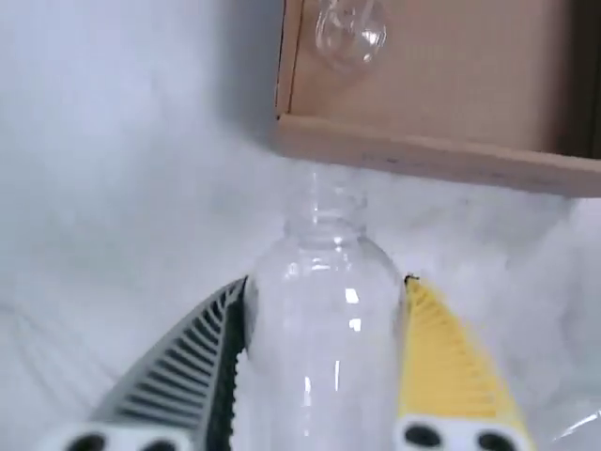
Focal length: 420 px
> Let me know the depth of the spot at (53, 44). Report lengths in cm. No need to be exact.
Maybe 21 centimetres.
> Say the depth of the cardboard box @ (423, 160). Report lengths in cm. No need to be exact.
About 17 centimetres from the camera.
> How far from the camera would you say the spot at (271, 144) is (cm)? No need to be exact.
I'd estimate 20 centimetres.
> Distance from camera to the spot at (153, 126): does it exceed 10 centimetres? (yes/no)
yes
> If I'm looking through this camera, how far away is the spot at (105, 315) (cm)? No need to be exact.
Depth: 20 centimetres.
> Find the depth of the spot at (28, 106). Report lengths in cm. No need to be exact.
21 centimetres or so.
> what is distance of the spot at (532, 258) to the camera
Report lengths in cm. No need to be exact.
Close to 20 centimetres.
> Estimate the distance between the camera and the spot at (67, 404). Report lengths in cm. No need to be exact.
20 centimetres, roughly.
